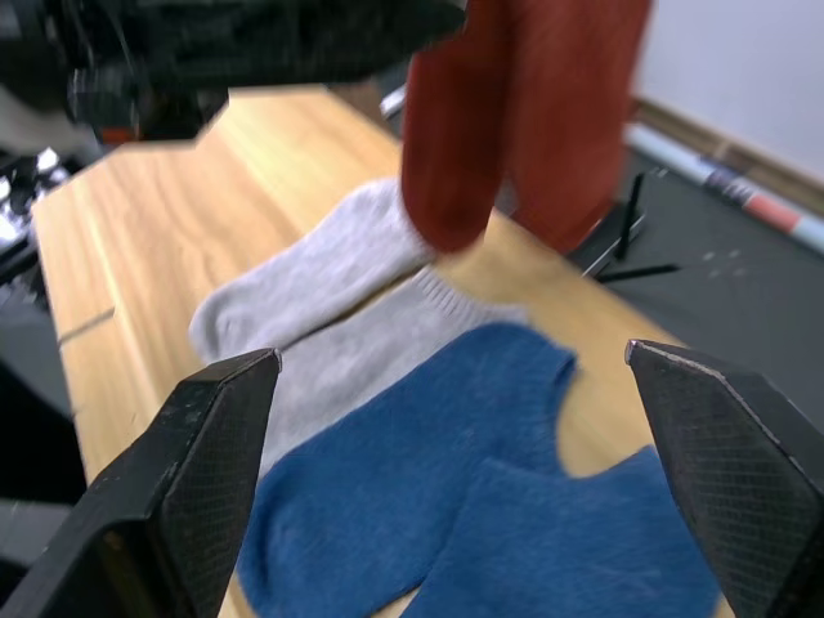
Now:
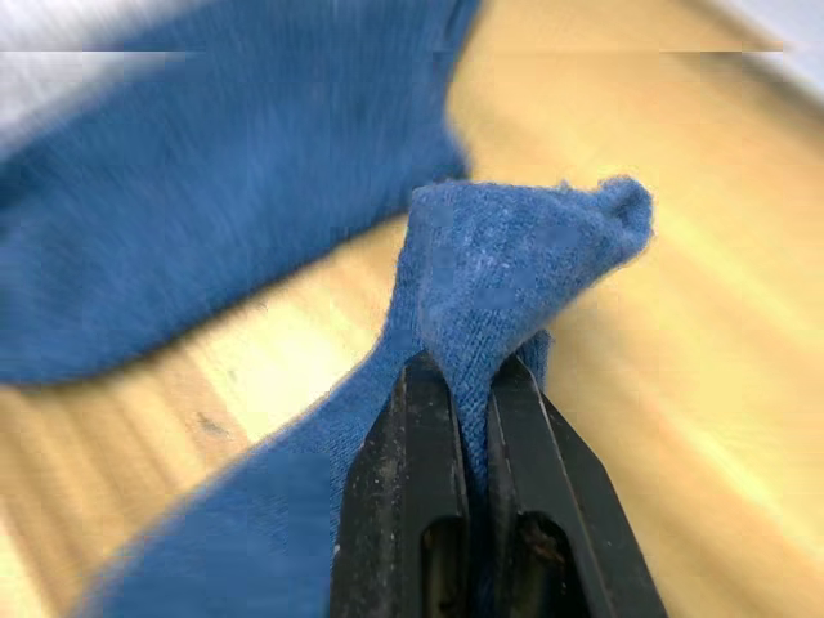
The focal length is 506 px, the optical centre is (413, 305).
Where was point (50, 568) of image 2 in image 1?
out of view
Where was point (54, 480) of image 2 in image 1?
out of view
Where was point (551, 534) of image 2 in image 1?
on the gripper
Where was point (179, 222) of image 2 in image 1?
[383, 505]
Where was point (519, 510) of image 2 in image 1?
on the gripper
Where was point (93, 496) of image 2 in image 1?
out of view
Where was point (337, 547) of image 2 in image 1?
on the gripper
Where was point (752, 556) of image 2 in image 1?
out of view
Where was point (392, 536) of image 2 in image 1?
on the gripper
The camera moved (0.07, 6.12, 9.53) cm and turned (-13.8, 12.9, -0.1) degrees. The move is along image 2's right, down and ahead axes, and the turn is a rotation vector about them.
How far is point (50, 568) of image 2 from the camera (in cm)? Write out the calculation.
Match in image 1: out of view, so can't triangulate
Estimated depth: about 12.7 cm
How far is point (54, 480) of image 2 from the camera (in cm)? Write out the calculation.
Match in image 1: out of view, so can't triangulate
Estimated depth: about 13.4 cm
